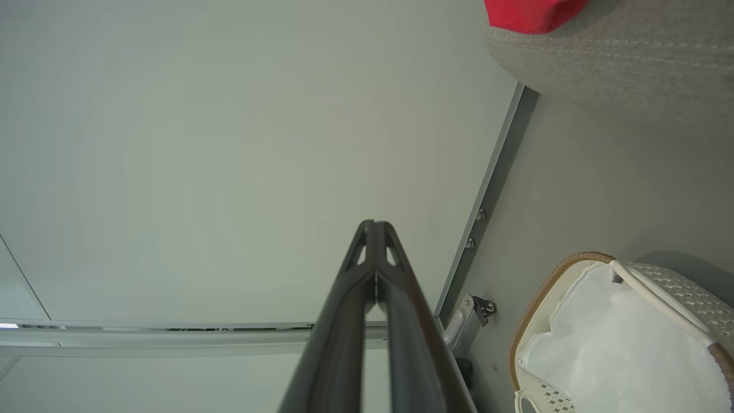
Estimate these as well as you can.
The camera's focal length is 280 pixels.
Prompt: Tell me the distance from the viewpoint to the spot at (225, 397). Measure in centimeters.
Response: 63.0

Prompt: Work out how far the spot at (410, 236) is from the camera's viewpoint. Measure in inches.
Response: 30.1

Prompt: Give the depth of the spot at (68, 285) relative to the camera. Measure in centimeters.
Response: 69.0

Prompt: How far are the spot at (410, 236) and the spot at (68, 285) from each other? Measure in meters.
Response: 0.909

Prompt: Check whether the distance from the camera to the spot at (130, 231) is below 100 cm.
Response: yes

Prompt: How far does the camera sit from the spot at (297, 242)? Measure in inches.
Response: 28.7

